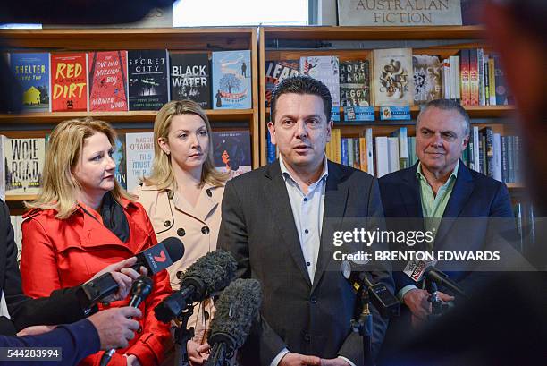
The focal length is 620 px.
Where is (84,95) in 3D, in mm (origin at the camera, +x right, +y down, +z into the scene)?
(-912, -423, 3012)

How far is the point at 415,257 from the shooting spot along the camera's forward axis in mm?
2328

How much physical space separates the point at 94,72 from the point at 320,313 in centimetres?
179

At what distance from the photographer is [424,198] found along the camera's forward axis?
2287 mm

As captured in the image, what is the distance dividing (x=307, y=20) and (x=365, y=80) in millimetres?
428

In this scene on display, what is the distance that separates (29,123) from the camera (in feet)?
10.1

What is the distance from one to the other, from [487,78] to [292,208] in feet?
5.19

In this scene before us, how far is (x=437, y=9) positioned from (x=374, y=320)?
1.90 metres

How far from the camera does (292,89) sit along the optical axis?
2.07 meters

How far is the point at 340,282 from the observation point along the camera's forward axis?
1.88 meters

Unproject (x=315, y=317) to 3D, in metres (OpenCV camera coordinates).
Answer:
(0.13, 0.40, 1.85)

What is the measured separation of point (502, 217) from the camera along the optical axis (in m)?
2.13

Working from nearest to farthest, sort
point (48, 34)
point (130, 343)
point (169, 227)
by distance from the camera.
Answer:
point (130, 343) < point (169, 227) < point (48, 34)

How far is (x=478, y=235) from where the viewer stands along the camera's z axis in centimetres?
210

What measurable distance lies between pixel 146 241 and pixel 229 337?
0.85 m

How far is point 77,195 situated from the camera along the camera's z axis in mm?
1918

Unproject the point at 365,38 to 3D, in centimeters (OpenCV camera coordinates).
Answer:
(46, -73, 315)

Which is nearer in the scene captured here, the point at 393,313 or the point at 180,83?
the point at 393,313

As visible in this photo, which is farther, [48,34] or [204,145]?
[48,34]

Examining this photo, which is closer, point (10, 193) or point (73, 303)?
point (73, 303)

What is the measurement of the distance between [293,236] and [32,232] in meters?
0.76

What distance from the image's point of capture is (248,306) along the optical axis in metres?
1.32

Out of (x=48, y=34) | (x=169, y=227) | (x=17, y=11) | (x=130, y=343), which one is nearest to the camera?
(x=17, y=11)
